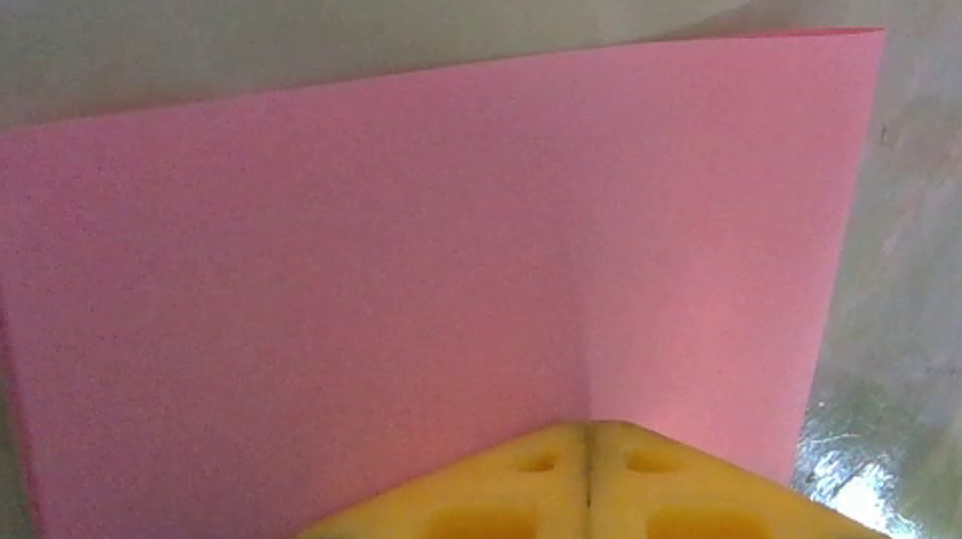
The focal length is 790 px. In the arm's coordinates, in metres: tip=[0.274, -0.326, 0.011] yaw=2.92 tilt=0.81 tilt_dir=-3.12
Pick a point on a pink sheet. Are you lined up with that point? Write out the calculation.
Pink sheet: at (419, 268)
Where the gripper would land if lowered straight down: (588, 413)
Gap right in the picture ≈ -0.023 m
Gap up in the picture ≈ 0.028 m
Picture right, in the arm's axes = (cos(yaw), sin(yaw)) = (cos(2.92), sin(2.92)) = (-0.976, 0.220)
Picture up, in the arm's axes = (-sin(yaw), cos(yaw)) = (-0.220, -0.976)
Move = gap right * picture right + gap up * picture up = -0.023 * (-0.976, 0.220) + 0.028 * (-0.220, -0.976) = (0.016, -0.032) m
Goal = tip + move = (0.274, -0.326) + (0.016, -0.032) = (0.290, -0.358) m
Distance to move = sqrt(0.016^2 + (-0.032)^2) = 0.036 m
Lined up (within 0.02 m)? 0.036 >= 0.02, so no
